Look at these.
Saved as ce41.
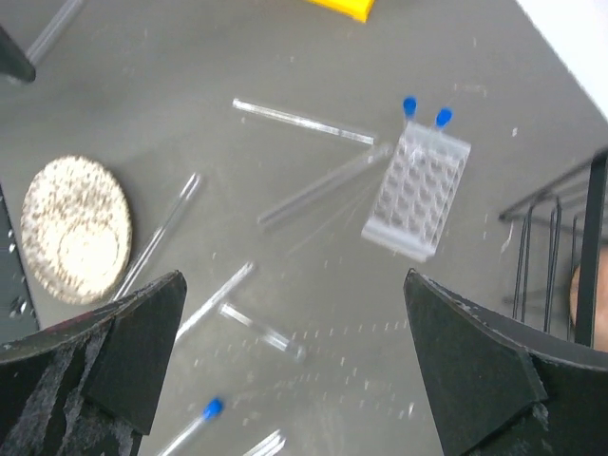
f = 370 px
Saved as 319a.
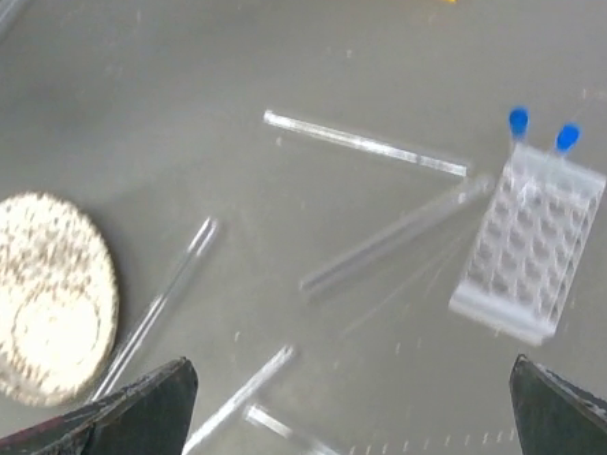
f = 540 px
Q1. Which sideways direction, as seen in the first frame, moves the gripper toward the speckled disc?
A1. left

